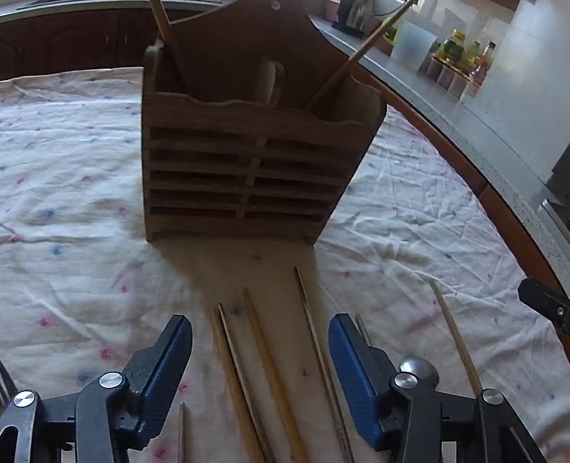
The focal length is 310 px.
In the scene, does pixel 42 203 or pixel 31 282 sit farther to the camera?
pixel 42 203

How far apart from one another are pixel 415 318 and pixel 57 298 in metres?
0.275

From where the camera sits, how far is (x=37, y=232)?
0.610 feet

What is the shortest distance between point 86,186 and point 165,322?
5.77 inches

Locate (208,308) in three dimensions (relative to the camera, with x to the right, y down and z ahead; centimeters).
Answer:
(-4.9, 5.0, 19.7)

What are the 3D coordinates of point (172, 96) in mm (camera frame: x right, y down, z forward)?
(-57, -71, 146)

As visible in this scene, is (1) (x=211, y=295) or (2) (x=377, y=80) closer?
(1) (x=211, y=295)

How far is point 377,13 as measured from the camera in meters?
1.392

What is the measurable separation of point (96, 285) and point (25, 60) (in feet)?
3.887

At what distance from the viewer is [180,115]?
15.5 cm

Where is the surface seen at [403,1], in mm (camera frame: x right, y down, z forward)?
(638, -1178, 1209)

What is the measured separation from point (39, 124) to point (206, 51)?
0.251 m

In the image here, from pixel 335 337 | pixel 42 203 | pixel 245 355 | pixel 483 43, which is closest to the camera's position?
pixel 335 337

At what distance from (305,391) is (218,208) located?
5.30 inches

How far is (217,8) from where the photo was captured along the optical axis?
0.165 metres

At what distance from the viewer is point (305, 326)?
0.211m

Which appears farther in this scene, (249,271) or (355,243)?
(355,243)

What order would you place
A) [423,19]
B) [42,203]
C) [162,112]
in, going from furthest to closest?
[423,19], [42,203], [162,112]

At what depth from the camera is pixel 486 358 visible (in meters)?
0.238

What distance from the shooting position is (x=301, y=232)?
0.255 meters

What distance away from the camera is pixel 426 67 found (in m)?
0.955

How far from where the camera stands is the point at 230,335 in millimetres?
189

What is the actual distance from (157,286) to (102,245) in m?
0.055
